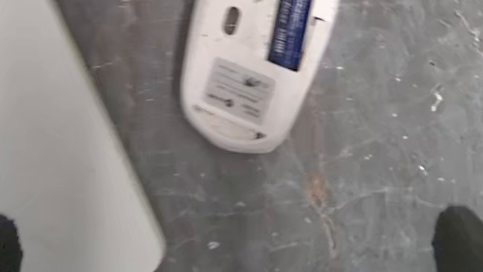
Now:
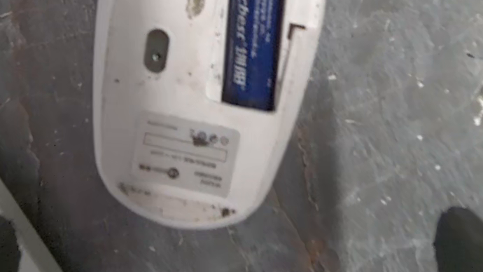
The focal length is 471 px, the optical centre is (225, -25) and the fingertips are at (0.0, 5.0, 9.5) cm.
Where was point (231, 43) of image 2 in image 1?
[277, 24]
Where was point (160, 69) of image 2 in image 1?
[231, 32]
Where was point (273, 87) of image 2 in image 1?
[299, 56]
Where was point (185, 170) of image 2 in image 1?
[237, 102]
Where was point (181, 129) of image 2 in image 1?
[239, 73]
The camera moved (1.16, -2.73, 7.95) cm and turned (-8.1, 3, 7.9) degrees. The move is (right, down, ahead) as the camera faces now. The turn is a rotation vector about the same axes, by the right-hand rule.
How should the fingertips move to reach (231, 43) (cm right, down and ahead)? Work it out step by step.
In image 1: (277, 24)
Lens distortion: small
Corrected for the turn = (277, 24) rotated by (8.1, -3, -7.9) degrees = (254, -48)
Parallax in y = -48 - 43 = -91 px
Pixels from centre = -48 - (-25) = -23 px
Depth = (focal length · move down - pixels from centre · move ahead) / parallax = (471 · (-2.73) - (-23) · 7.95) / (-91) = (-1285.83 - (-182.85)) / (-91) = -1102.98 / (-91) = 12.1 cm
Right of the camera = (x - centre x) · depth / focal length = (231 - 225) · 12.1 / 471 = 0.2 cm
Down from the camera = (y - centre y) · depth / focal length = (43 - (-25)) · 12.1 / 471 = 1.7 cm
Offset = (right, down, depth) - fingertips = (0.2, 1.7, 12.1) - (0.0, 5.0, 9.5) = (0.2, -3.3, 2.6) cm
Between the fingers? no
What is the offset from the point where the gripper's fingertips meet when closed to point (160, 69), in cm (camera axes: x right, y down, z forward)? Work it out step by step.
In image 1: (231, 32)
Lens distortion: small
Corrected for the turn = (231, 32) rotated by (8.1, -3, -7.9) degrees = (210, -34)
Parallax in y = -34 - 69 = -103 px
Pixels from centre = -34 - (-25) = -9 px
Depth = (focal length · move down - pixels from centre · move ahead) / parallax = (471 · (-2.73) - (-9) · 7.95) / (-103) = (-1285.83 - (-71.55)) / (-103) = -1214.28 / (-103) = 11.8 cm
Right of the camera ≈ -1.6 cm
Down from the camera ≈ 2.2 cm
Offset = (right, down, depth) - fingertips = (-1.6, 2.2, 11.8) - (0.0, 5.0, 9.5) = (-1.6, -2.8, 2.3) cm
Between the fingers? no
